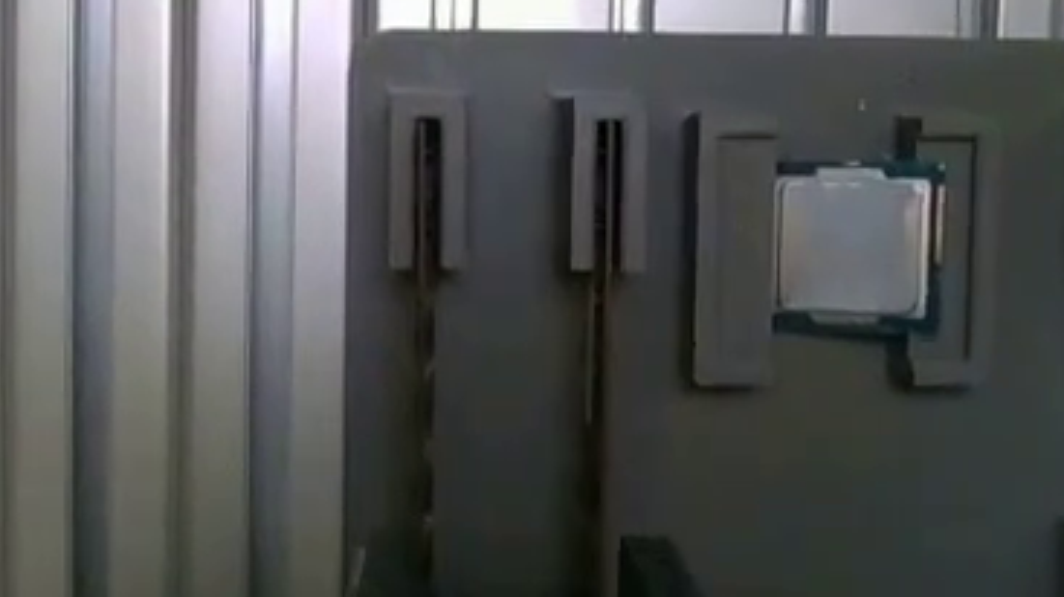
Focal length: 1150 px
Fingers open to 1 cm. Is the silver processor chip narrow enough for them?
=> no
Judging by the image, which way, down or up, should the grey parts holder at (810, 497) go to reach the silver processor chip?
=> up
Assuming the camera doesn't move, which way should the silver processor chip be pushed sideways so it sits in the horizontal centre of the image?
=> left
